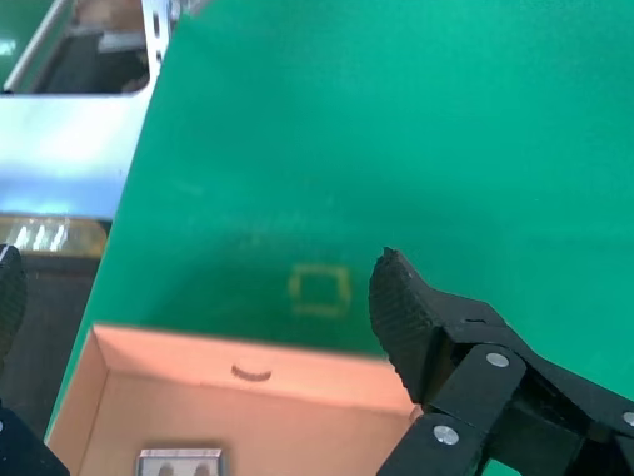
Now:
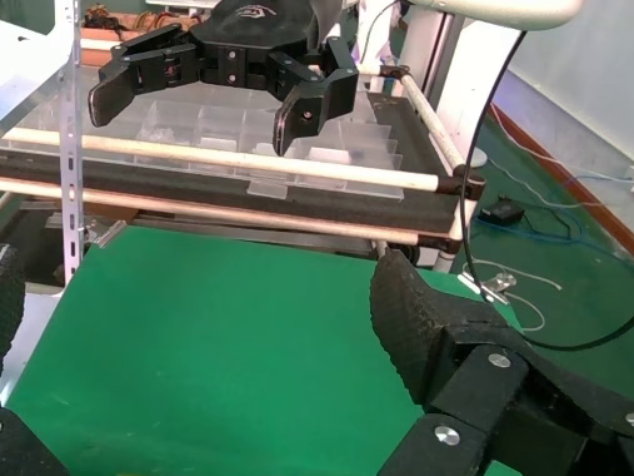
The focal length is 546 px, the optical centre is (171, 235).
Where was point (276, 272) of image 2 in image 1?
[437, 10]
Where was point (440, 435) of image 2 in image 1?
on the gripper
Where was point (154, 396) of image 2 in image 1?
[314, 171]
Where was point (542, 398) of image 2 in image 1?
on the gripper
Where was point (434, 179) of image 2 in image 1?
out of view
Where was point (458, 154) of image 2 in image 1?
out of view
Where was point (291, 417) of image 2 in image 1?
[515, 175]
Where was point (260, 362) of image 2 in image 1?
[449, 115]
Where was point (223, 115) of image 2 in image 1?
out of view
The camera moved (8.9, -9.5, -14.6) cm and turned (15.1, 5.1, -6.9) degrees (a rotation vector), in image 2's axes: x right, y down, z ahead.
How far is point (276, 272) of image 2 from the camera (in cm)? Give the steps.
Match in image 1: (437, 10)
Lens distortion: small
Corrected for the turn = (437, 10) rotated by (-15.1, -5.1, 6.9) degrees = (380, 197)
Parallax in x = 380 - 276 = 104 px
Pixels from centre = 380 - 171 = 209 px
Depth = (focal length * move right - pixels from centre * move ahead) / parallax = (546 * 8.9 - 209 * (-14.6)) / 104 = (4859.4 - (-3051.4)) / 104 = 7910.8 / 104 = 76.1 cm
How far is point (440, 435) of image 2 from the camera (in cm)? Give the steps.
Match in image 1: it moves with the camera, so can't triangulate
Depth ~ 8.6 cm
